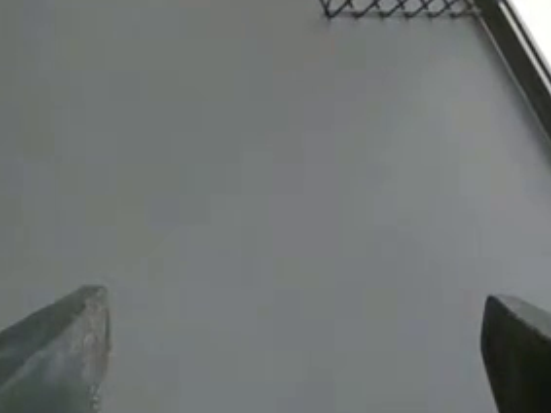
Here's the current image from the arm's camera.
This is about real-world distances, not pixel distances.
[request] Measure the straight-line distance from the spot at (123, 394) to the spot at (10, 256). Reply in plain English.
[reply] Estimated: 8.2 centimetres.
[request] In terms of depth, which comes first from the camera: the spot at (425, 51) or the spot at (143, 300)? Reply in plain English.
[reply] The closer one is the spot at (143, 300).
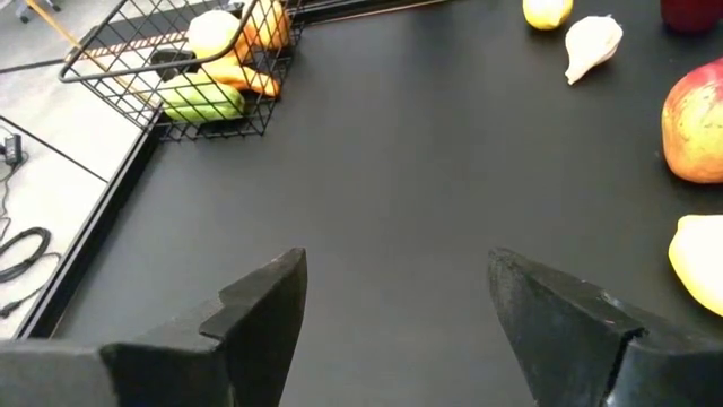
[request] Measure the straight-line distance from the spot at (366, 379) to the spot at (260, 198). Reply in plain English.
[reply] Estimated: 21.5 centimetres.
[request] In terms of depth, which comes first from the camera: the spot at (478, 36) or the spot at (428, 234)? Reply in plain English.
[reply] The closer one is the spot at (428, 234).
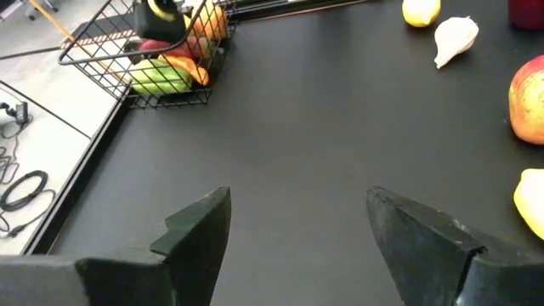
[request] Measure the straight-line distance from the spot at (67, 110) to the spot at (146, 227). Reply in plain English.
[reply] Estimated: 246.1 centimetres.
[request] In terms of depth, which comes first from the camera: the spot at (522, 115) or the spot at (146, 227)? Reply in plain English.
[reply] The closer one is the spot at (522, 115).
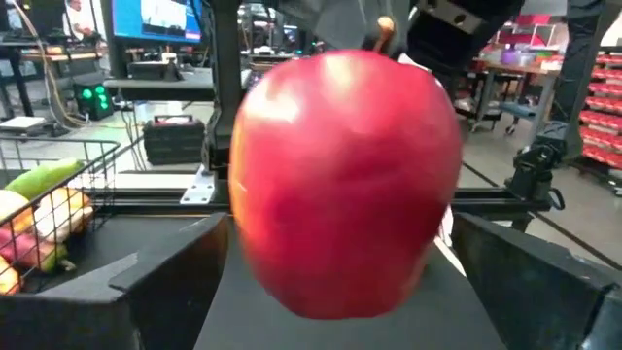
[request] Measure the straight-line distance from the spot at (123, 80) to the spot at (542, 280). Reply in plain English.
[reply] Estimated: 125.1 centimetres.
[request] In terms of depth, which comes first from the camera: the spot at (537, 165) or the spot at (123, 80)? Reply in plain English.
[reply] The closer one is the spot at (537, 165).
